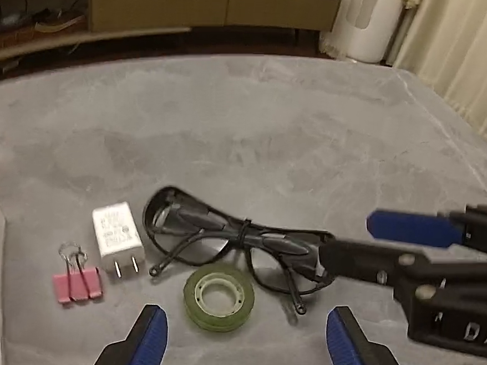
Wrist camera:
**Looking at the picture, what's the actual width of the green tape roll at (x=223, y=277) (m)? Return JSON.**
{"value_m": 0.049}

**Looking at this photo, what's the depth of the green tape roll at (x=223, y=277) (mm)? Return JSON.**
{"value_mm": 241}

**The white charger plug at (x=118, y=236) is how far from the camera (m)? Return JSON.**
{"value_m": 0.228}

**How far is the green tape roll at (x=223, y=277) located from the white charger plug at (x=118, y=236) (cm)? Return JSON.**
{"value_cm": 8.0}

